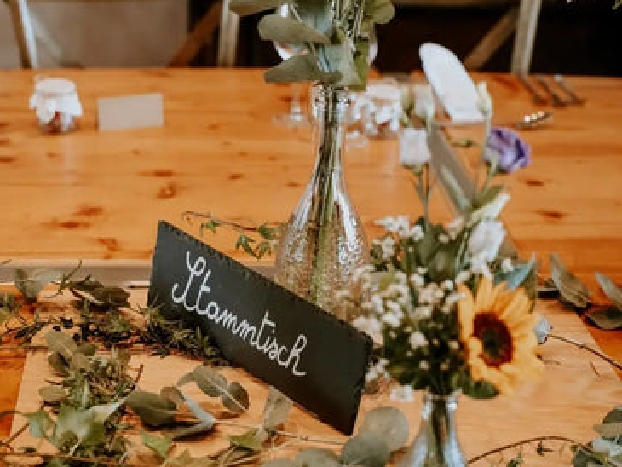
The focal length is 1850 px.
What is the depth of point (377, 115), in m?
2.383
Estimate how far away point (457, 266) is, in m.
1.522
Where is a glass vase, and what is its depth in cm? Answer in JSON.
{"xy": [324, 215], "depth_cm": 179.1}
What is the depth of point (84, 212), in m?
2.138
